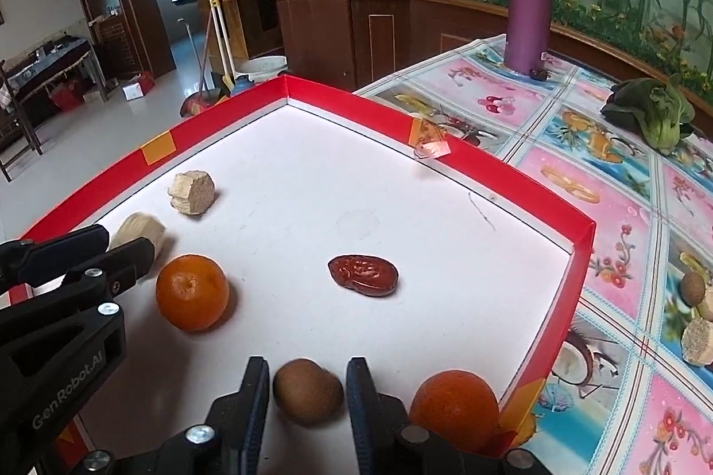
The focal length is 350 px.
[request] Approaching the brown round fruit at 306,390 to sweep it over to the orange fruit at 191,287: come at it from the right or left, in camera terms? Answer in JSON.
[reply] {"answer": "right"}
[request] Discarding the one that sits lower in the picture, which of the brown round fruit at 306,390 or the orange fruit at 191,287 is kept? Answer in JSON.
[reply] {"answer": "the orange fruit"}
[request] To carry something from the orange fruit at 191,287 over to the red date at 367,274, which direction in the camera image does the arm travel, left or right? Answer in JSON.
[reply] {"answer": "right"}
